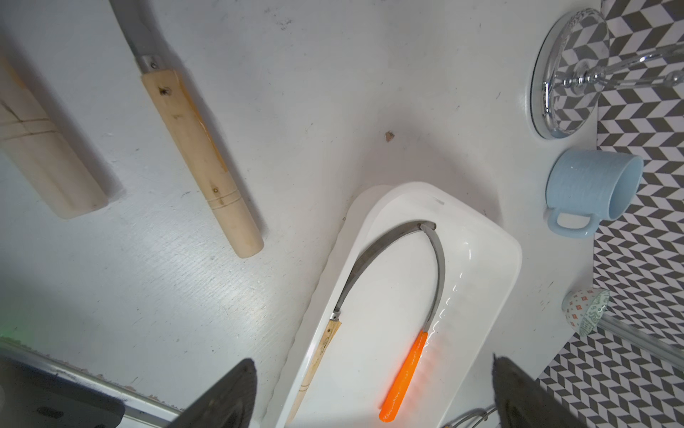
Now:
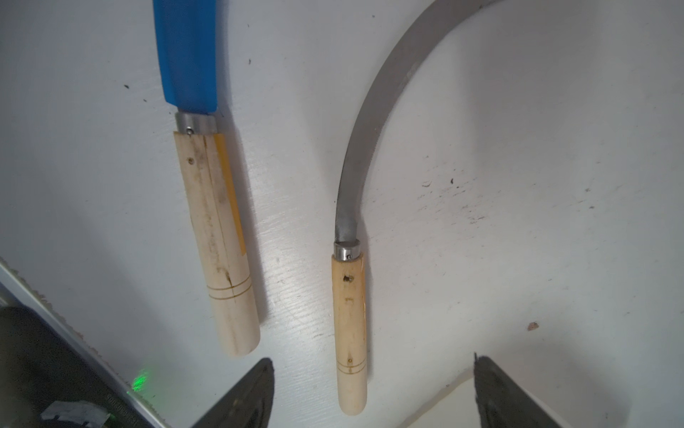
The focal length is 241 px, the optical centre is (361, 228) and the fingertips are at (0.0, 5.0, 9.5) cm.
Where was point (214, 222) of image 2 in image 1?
out of view
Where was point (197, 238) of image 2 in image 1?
out of view
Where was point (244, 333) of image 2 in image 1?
[72, 181]
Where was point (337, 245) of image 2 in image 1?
[138, 57]
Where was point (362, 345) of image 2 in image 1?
[223, 173]
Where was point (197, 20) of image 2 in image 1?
out of view
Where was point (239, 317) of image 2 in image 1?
[53, 161]
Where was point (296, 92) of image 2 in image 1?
out of view
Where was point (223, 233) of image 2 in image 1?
out of view
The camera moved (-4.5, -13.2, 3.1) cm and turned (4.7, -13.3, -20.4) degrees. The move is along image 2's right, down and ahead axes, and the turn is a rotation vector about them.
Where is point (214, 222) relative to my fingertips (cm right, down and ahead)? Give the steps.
Match in image 1: out of view, so can't triangulate
Depth ≈ 13.0 cm
Right of the camera = (x - centre x) · depth / focal length = (214 - 361) · 13.0 / 241 = -7.9 cm
Down from the camera = (y - centre y) · depth / focal length = (222 - 228) · 13.0 / 241 = -0.3 cm
From the fingertips = (right, down, depth) - fingertips = (-7.9, -0.3, 13.0) - (0.0, 5.0, 9.5) = (-7.9, -5.3, 3.5) cm
If I closed now, would that point be between the fingertips? no
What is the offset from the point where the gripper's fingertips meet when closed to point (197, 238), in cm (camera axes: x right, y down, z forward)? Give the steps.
Match in image 1: out of view, so can't triangulate
Depth ≈ 13.3 cm
Right of the camera = (x - centre x) · depth / focal length = (197 - 361) · 13.3 / 241 = -9.1 cm
Down from the camera = (y - centre y) · depth / focal length = (238 - 228) · 13.3 / 241 = 0.6 cm
From the fingertips = (right, down, depth) - fingertips = (-9.1, 0.6, 13.3) - (0.0, 5.0, 9.5) = (-9.1, -4.4, 3.8) cm
If I closed now, would that point be between the fingertips? no
